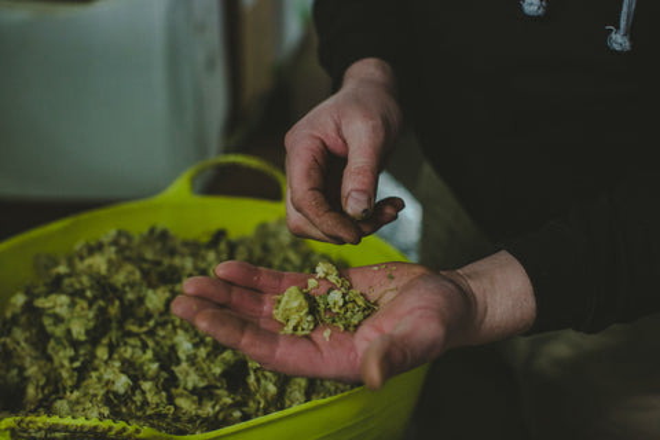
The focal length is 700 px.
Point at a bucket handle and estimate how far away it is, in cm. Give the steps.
Position in the image: (220, 161)
Opposite edges: (157, 195), (277, 168)
Span in pixels = sqrt((277 - 157)**2 + (195 - 168)**2) = 123 px
Real span ~ 10.5 cm
Depth = focal length * real span / span in pixels = 700 * 10.5 / 123 = 59.8 cm
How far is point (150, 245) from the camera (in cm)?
56.3
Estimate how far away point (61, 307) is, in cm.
49.9
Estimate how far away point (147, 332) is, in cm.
49.8
